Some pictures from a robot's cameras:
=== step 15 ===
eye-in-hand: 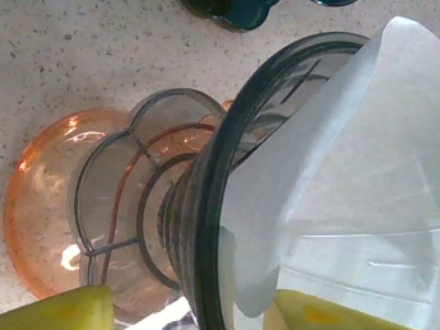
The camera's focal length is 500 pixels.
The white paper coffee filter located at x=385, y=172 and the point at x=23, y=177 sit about 168 millimetres from each other.
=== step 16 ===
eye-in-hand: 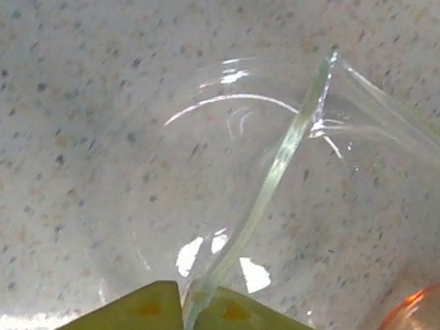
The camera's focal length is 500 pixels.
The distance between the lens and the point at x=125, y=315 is 77 millimetres.
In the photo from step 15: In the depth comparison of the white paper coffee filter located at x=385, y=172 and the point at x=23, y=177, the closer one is the white paper coffee filter located at x=385, y=172.
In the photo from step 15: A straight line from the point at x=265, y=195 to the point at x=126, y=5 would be 211 millimetres long.
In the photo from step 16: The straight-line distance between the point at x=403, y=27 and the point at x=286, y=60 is 58 millimetres.
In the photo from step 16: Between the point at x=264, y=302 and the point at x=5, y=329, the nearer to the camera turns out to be the point at x=5, y=329.
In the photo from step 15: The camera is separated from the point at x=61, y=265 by 244 millimetres.
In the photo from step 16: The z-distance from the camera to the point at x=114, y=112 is 177 millimetres.
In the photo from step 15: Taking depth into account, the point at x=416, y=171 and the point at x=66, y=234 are 170 millimetres apart.
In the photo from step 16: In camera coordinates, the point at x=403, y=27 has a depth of 216 millimetres.
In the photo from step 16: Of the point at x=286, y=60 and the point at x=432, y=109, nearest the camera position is the point at x=286, y=60.
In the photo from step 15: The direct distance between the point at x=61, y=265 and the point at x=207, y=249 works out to 168 millimetres.
